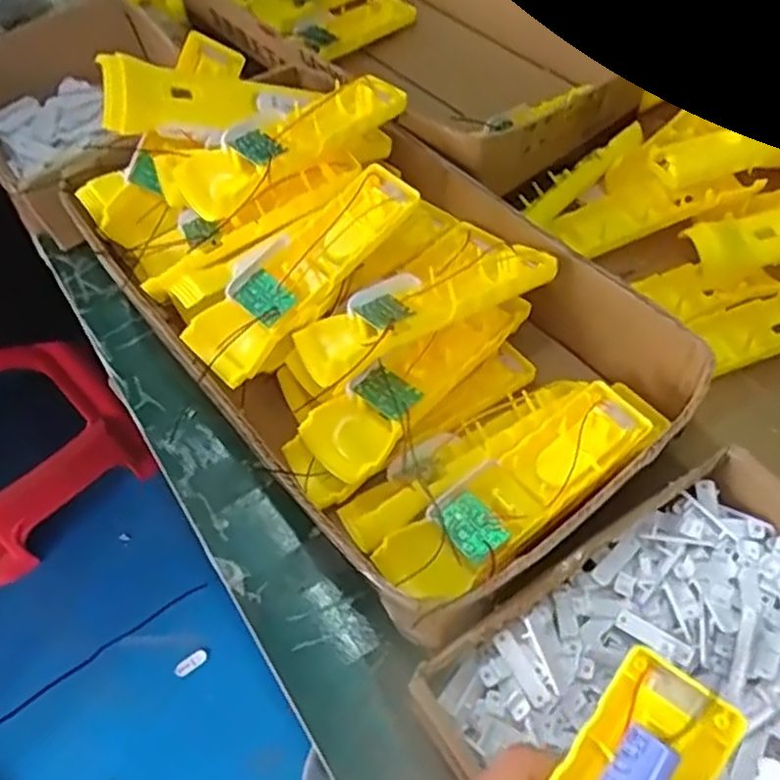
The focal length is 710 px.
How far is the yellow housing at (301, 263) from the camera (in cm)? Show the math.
Edge pixels: (208, 368), (403, 180)
True size ≈ 16.6 cm
Size in pixels = √((403 - 208)² + (368 - 180)²) = 271 px
Distance = focal length × true size / size in pixels = 710 × 16.6 / 271 = 43.5 cm
